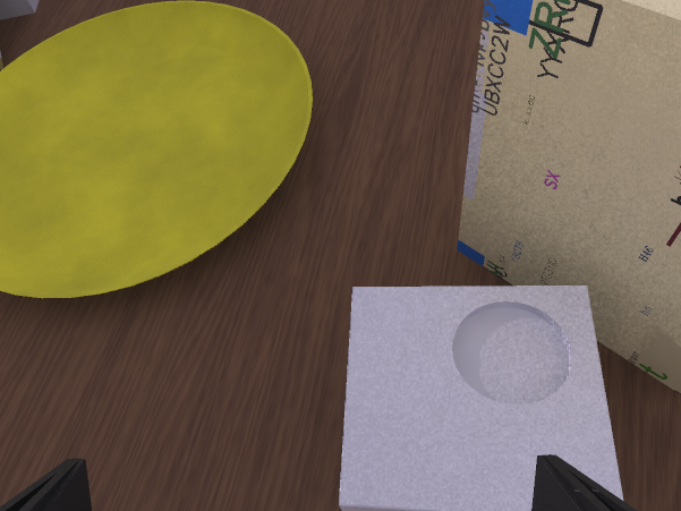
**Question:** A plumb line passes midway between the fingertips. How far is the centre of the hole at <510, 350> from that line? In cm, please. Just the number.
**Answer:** 8

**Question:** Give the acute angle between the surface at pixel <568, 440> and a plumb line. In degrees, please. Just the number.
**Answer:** 90

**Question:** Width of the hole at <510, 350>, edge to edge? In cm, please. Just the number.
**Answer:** 4

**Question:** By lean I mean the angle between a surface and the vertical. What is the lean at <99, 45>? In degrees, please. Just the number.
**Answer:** 64

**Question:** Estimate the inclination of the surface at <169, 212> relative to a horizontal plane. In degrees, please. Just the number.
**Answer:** 0

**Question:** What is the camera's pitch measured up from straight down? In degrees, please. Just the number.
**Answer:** 35

